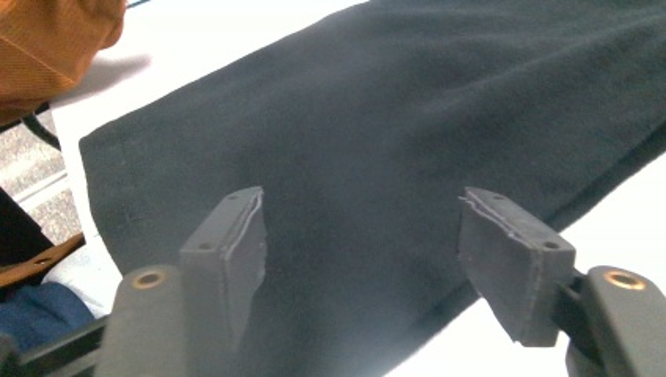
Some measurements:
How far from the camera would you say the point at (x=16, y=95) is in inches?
8.8 inches
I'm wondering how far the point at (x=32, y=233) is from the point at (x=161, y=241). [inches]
14.3 inches
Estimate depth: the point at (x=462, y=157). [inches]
6.7 inches
